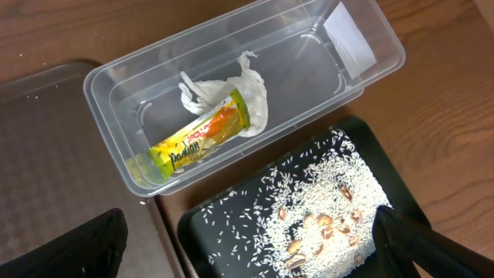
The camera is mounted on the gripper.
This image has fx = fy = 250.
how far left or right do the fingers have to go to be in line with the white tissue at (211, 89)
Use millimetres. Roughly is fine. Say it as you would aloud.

forty-three millimetres left

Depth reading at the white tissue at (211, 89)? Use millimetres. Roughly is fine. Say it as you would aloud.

three hundred eighteen millimetres

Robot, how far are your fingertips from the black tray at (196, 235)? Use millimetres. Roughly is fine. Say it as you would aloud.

two hundred forty-five millimetres

